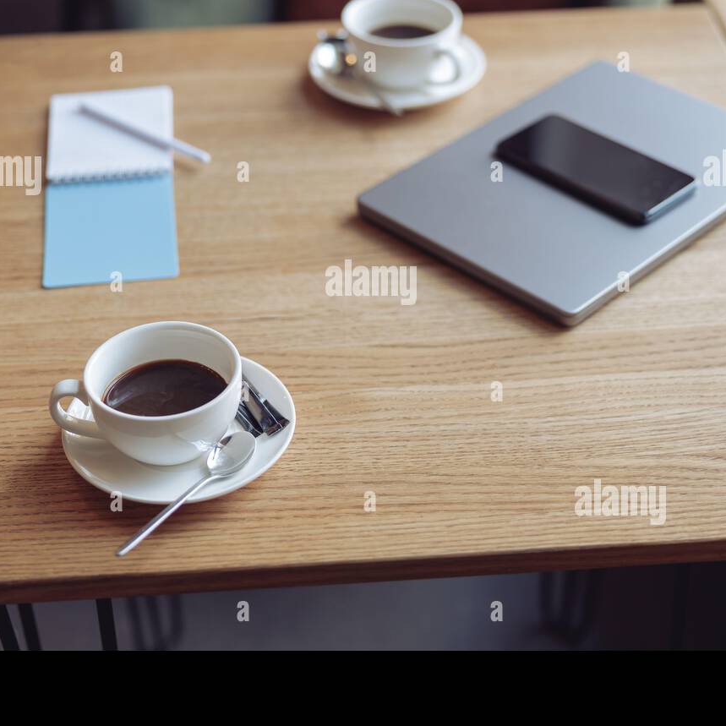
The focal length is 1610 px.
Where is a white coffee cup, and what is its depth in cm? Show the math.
Pixel: (154, 429)
Edge pixels: (51, 414), (239, 377)
Apparent span = sqrt((239 - 51)^2 + (414 - 377)^2) = 192 px
True span ≈ 12.5 cm
Distance from the camera = focal length * true span / apparent span = 1610 * 12.5 / 192 = 104.8 cm
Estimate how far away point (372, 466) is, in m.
1.071
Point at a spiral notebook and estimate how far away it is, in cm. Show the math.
Pixel: (108, 192)
Edge pixels: (104, 282), (113, 90)
Apparent span = sqrt((113 - 104)^2 + (282 - 90)^2) = 192 px
True span ≈ 15.3 cm
Distance from the camera = focal length * true span / apparent span = 1610 * 15.3 / 192 = 128.3 cm
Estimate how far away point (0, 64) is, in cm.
145.3
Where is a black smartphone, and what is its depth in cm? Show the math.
Pixel: (597, 170)
Edge pixels: (506, 137), (685, 199)
Apparent span = sqrt((685 - 506)^2 + (199 - 137)^2) = 189 px
True span ≈ 14.6 cm
Distance from the camera = focal length * true span / apparent span = 1610 * 14.6 / 189 = 124.4 cm
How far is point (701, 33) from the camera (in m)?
1.466
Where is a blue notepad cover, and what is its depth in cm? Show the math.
Pixel: (110, 231)
Edge pixels: (42, 242), (176, 220)
Apparent span = sqrt((176 - 42)^2 + (242 - 220)^2) = 136 px
True span ≈ 10.5 cm
Distance from the camera = focal length * true span / apparent span = 1610 * 10.5 / 136 = 124.3 cm
